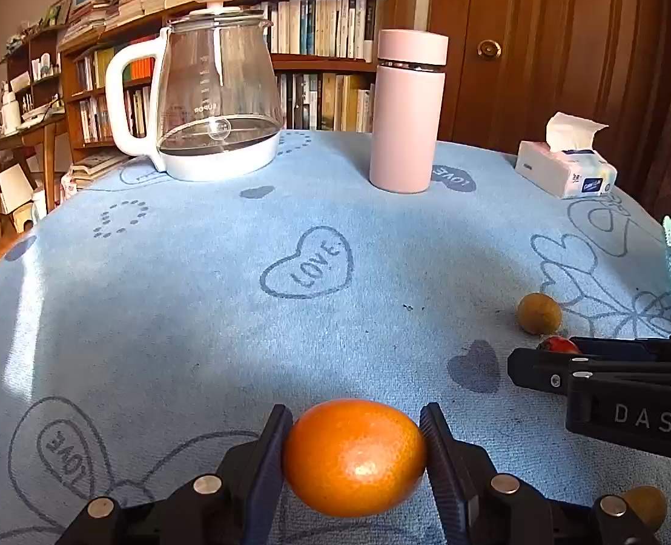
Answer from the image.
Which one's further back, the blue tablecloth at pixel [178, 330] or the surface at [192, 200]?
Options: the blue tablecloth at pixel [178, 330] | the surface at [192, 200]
the surface at [192, 200]
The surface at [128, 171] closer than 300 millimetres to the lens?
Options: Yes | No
No
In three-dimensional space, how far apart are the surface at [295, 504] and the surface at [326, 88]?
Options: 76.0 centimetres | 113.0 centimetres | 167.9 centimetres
113.0 centimetres
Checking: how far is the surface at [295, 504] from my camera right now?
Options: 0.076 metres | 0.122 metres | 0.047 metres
0.122 metres
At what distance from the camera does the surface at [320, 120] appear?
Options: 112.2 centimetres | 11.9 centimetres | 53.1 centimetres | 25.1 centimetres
112.2 centimetres
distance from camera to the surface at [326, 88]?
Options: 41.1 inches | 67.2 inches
41.1 inches
